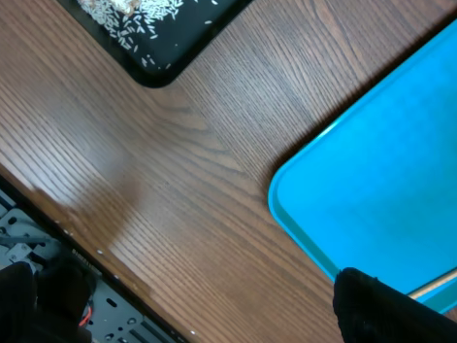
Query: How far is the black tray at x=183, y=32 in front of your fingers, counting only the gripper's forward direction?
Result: 9.9 inches.
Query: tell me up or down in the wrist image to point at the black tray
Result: Up.
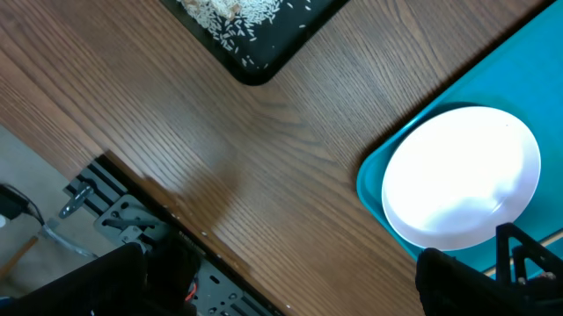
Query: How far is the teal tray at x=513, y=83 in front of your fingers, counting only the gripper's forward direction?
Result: 10.0 inches.
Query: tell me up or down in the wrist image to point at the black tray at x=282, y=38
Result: Up.
